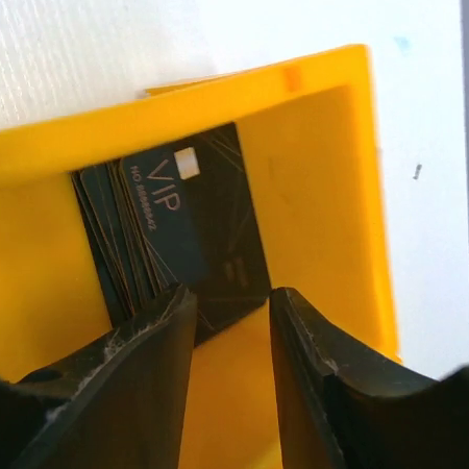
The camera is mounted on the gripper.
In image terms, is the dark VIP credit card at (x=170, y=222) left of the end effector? Yes.
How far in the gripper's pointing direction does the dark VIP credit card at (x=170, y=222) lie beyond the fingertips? Estimated 1.8 in.
